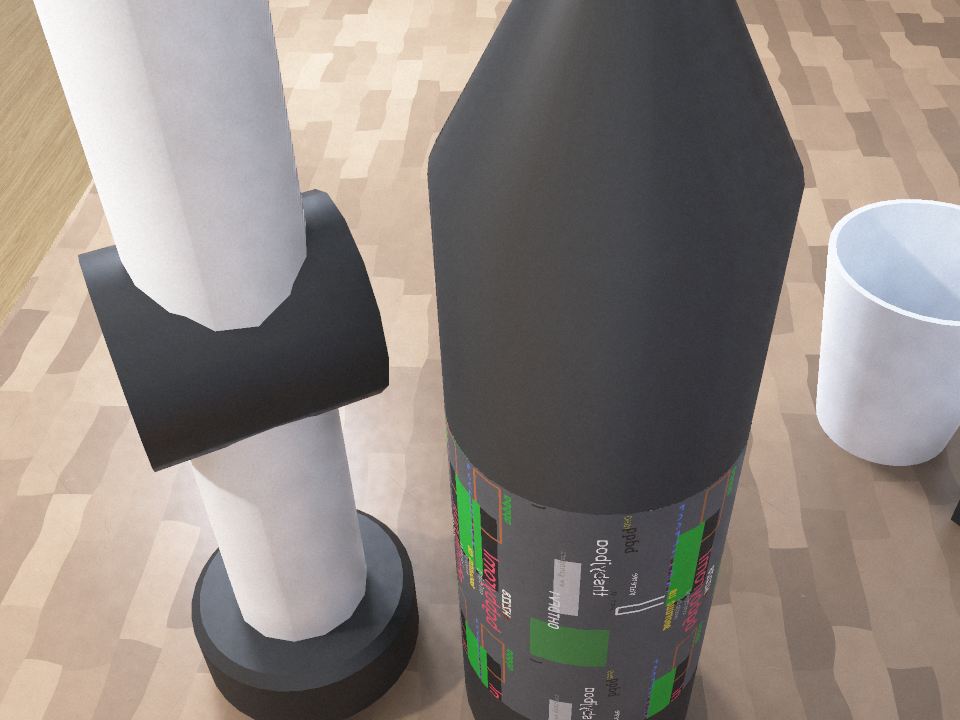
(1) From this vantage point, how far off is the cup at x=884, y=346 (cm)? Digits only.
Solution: 41.7
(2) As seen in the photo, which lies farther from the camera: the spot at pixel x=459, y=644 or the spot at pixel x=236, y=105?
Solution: spot at pixel x=459, y=644
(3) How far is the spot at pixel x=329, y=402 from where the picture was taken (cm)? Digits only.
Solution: 29.4
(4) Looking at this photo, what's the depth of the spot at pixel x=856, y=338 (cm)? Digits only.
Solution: 42.8
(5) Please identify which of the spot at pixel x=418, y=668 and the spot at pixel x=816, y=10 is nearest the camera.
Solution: spot at pixel x=418, y=668
